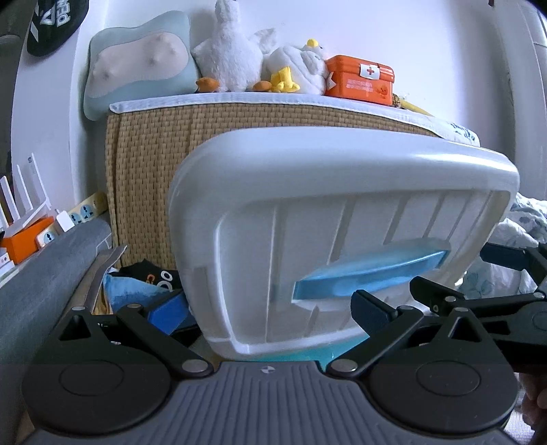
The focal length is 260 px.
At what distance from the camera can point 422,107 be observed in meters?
0.735

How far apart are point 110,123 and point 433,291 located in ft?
2.024

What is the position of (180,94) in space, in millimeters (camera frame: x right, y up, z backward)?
(-209, 312, -508)

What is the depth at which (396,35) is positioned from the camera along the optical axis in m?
0.628

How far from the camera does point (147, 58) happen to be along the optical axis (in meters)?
0.449

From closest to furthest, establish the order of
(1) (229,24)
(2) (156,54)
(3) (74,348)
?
(3) (74,348)
(2) (156,54)
(1) (229,24)

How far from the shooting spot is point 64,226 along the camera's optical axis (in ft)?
1.308

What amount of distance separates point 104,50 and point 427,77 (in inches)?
41.55

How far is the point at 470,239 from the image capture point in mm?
153

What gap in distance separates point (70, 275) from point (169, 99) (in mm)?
394

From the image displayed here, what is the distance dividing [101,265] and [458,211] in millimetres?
470

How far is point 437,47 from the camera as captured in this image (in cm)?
66.2

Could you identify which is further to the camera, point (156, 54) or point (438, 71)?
point (438, 71)

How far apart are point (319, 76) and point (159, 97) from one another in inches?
15.48

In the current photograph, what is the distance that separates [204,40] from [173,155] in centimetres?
35.3

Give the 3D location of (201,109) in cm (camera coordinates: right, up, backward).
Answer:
(-14.5, 25.2, -48.3)

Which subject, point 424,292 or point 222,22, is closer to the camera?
point 424,292

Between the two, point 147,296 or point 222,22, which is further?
point 222,22

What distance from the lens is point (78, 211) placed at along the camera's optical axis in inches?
19.06

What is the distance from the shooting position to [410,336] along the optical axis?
0.074 m

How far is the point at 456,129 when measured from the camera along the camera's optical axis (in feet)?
2.082

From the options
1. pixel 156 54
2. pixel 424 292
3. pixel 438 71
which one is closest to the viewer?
pixel 424 292

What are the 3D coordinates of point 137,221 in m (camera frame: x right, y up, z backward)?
(-0.294, 0.016, -0.511)
